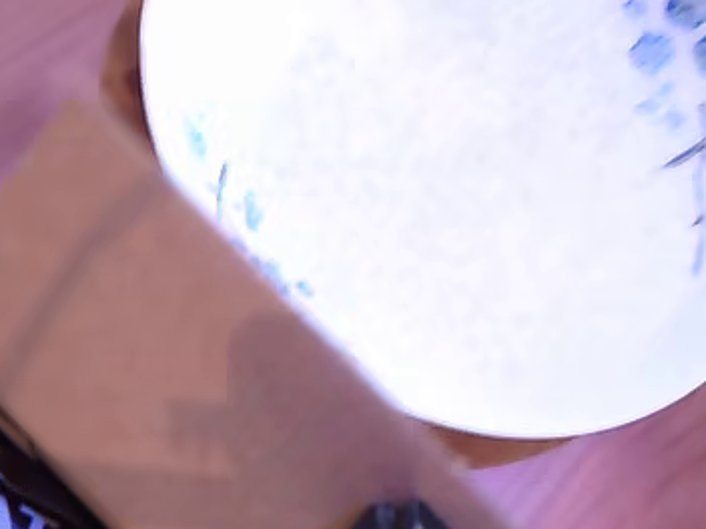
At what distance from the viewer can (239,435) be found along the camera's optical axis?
133mm

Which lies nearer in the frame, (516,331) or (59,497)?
(59,497)

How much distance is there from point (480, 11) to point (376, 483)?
7.88 inches

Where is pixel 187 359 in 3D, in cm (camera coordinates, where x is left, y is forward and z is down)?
(2.4, 13.4, 1.4)

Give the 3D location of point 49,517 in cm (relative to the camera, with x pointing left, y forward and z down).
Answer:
(5.6, 16.6, 4.7)

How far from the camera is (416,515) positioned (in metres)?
0.122

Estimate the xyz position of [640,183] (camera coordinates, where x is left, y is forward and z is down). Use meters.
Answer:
(-0.091, 0.288, -0.025)

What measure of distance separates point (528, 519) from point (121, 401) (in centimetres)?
15.5

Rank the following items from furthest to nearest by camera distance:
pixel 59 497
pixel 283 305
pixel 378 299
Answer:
1. pixel 378 299
2. pixel 59 497
3. pixel 283 305

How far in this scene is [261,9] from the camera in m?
0.266

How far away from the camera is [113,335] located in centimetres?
13.6

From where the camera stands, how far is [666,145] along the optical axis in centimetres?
29.3

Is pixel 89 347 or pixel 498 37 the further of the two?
pixel 498 37

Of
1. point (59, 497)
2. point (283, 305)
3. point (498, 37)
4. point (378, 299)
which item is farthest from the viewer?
point (498, 37)

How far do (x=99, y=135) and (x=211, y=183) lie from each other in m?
0.102

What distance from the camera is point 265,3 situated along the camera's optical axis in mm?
266

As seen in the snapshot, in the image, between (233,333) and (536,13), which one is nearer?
(233,333)

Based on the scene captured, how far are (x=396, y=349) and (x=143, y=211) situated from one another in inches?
4.81

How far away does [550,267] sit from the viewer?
271mm

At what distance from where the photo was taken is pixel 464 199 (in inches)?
10.61

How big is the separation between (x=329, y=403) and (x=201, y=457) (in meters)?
0.022

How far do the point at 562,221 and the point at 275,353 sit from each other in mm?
167

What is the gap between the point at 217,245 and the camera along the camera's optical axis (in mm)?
131
